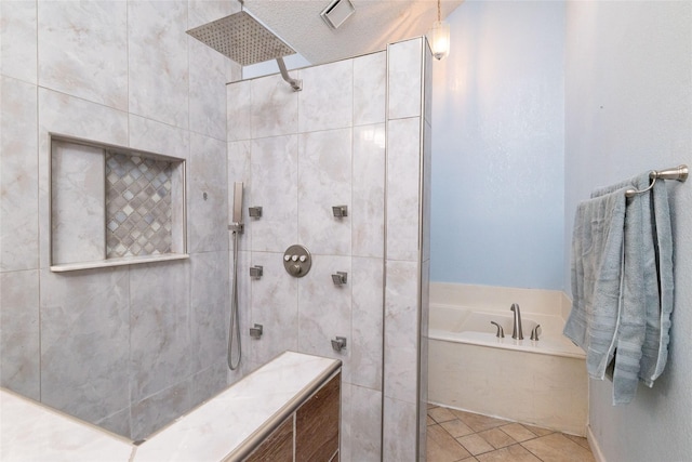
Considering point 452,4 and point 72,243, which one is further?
point 452,4

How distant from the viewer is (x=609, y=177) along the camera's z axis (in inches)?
60.6

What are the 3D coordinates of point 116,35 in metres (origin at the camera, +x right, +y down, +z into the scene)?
(-0.95, -0.81, 1.29)

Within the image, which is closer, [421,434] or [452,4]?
[421,434]

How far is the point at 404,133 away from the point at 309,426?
118cm

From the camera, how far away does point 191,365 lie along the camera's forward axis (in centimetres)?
164

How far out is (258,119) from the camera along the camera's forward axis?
1.75 meters

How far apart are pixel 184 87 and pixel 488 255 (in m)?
2.66

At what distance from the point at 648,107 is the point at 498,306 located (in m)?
2.07

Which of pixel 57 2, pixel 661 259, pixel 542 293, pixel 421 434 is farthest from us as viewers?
pixel 542 293

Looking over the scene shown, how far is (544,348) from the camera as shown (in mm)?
2004

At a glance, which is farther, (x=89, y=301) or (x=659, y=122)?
(x=89, y=301)

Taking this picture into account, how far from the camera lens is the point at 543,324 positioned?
2543mm

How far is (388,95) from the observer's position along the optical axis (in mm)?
1428

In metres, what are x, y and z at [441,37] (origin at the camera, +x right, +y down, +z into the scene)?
(0.62, -1.25, 2.03)

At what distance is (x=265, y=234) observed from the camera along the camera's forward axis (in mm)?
1758

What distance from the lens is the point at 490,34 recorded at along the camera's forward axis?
2816mm

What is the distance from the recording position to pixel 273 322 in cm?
175

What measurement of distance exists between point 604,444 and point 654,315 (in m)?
1.09

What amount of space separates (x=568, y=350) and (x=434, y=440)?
40.0 inches

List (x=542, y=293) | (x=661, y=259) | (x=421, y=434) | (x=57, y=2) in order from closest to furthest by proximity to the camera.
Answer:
(x=661, y=259) < (x=57, y=2) < (x=421, y=434) < (x=542, y=293)

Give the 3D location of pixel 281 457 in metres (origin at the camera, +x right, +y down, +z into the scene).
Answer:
(-0.12, 0.41, 0.57)

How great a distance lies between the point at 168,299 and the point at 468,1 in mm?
3436
